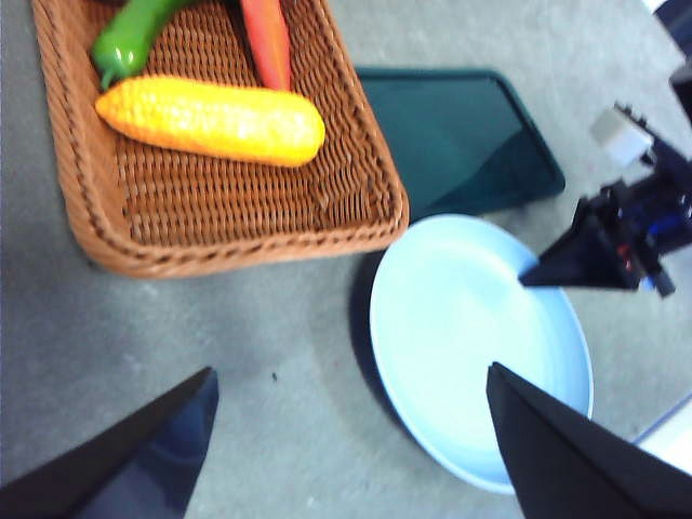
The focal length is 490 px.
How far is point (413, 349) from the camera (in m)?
0.355
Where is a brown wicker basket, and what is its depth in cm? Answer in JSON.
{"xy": [217, 227], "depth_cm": 31.7}
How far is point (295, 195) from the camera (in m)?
0.359
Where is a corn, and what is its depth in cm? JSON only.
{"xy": [211, 120], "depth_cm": 29.9}
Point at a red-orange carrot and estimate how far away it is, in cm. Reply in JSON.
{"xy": [267, 37], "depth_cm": 36.8}
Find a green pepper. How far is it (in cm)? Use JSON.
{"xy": [135, 37], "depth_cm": 31.8}
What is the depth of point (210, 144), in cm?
30.6
